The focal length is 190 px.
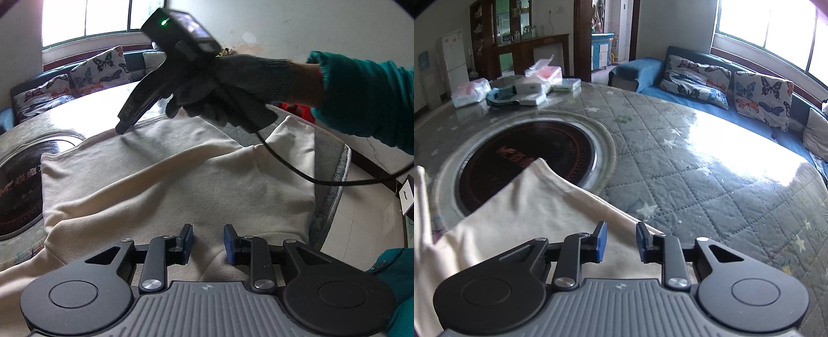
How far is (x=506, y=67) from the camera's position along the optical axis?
110.45 inches

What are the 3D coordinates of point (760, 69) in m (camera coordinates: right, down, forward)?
(1.508, -1.210, 1.397)

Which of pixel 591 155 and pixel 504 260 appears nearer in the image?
pixel 504 260

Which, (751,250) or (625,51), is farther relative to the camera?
(625,51)

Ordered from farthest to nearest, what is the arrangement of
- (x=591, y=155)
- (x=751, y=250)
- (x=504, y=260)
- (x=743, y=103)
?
(x=743, y=103)
(x=591, y=155)
(x=751, y=250)
(x=504, y=260)

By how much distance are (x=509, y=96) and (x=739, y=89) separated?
5.645 feet

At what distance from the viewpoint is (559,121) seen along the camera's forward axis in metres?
0.343

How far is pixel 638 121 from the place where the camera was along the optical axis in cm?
35.2

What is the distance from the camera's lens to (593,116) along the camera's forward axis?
1.174ft

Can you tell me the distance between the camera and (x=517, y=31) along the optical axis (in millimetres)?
1665

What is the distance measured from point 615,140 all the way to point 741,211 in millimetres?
216

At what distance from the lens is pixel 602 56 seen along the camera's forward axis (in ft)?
9.249

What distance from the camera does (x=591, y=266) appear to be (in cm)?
15.7

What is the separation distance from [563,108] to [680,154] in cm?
26.2

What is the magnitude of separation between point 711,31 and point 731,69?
0.447 metres

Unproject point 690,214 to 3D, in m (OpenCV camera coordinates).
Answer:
(0.080, 0.038, 0.208)

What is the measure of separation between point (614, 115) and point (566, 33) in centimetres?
238.4

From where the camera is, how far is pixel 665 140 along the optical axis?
0.310 m

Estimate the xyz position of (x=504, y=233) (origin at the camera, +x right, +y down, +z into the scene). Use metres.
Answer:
(-0.124, 0.055, 0.171)

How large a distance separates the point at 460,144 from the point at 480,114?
13.8 cm

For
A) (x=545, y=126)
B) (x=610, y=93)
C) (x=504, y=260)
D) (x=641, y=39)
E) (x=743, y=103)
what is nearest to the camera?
(x=504, y=260)

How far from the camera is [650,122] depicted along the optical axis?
35.3cm

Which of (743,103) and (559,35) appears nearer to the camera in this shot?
(743,103)
